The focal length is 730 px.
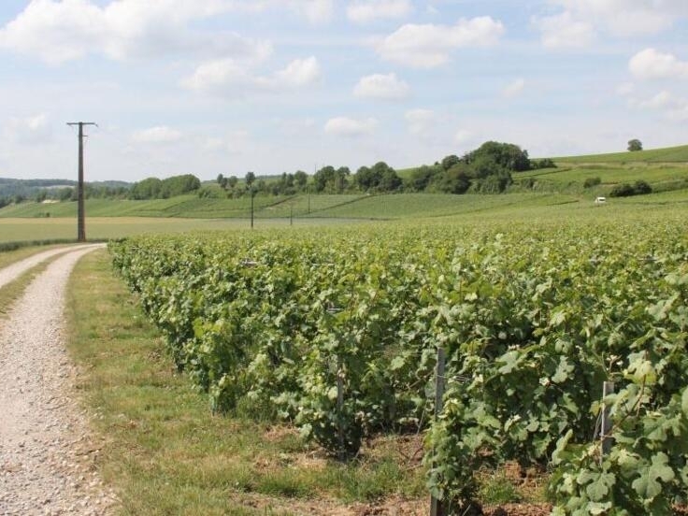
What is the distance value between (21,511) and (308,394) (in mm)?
2748

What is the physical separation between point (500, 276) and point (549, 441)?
2670 mm

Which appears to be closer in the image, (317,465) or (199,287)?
(317,465)

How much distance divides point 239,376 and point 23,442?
2.45 m

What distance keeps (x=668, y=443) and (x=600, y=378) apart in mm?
1559

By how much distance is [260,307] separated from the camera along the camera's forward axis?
33.1ft

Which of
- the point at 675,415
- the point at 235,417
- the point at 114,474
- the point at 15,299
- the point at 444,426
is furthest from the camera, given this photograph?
the point at 15,299

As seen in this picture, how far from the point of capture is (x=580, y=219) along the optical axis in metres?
45.6

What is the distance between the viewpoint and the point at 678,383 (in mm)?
5466

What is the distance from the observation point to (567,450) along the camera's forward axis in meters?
4.81

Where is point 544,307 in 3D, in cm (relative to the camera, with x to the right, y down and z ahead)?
(178, 44, 659)

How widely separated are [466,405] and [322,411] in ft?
4.93

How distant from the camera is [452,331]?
6.50 metres

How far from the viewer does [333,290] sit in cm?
809

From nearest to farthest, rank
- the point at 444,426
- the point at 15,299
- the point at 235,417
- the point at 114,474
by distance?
1. the point at 444,426
2. the point at 114,474
3. the point at 235,417
4. the point at 15,299

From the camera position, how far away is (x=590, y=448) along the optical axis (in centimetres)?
415

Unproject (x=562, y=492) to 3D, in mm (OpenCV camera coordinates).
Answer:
(1308, 1405, 4441)

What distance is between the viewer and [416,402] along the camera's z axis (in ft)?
21.8

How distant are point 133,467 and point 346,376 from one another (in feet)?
7.24

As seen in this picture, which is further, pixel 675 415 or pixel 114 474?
pixel 114 474

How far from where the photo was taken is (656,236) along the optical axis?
19251 millimetres

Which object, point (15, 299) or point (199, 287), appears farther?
point (15, 299)

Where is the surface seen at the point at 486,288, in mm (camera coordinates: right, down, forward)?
(1237, 264, 6412)
